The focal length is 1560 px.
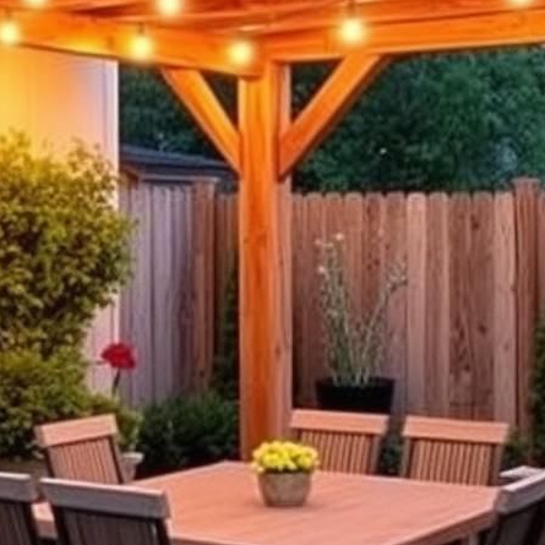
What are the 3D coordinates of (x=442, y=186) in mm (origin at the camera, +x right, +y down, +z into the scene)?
(1864, -944, 17321)

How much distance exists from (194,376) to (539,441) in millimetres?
2857

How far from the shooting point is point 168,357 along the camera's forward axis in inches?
440

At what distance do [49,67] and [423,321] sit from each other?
2.99 metres

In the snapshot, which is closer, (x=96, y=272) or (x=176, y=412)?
(x=96, y=272)

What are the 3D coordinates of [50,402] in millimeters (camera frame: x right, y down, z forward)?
(-1044, 612, 7336)

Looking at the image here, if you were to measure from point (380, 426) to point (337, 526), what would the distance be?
60.9 inches

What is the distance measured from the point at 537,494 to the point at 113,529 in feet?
4.01

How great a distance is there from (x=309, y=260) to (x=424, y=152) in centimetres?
666

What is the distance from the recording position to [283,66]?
31.2ft

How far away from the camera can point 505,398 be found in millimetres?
9738

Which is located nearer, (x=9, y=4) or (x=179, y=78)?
(x=9, y=4)

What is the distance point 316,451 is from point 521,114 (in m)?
11.4

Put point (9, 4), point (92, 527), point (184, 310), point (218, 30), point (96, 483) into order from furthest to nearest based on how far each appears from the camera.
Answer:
point (184, 310), point (218, 30), point (9, 4), point (96, 483), point (92, 527)

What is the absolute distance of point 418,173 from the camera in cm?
1727

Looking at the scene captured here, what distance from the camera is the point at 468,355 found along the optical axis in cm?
991

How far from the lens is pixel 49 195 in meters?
8.10

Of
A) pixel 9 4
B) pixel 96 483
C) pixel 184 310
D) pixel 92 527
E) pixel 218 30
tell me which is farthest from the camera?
pixel 184 310

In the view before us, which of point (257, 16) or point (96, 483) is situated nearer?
point (96, 483)

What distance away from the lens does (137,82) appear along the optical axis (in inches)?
766

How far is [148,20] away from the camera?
27.2 ft

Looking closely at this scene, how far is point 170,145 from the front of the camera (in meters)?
19.5

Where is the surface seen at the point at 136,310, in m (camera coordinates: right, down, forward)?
(-0.95, 0.27, 10.92)
